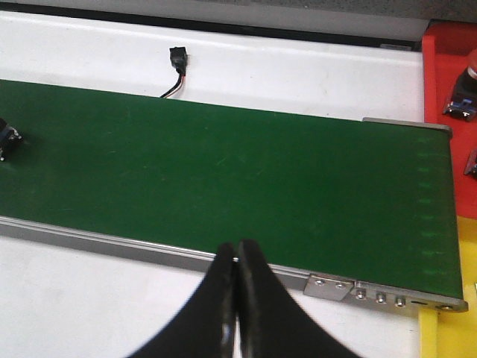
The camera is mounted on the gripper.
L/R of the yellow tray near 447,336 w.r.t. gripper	right
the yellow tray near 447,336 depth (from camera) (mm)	314
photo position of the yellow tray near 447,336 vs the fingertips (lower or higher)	lower
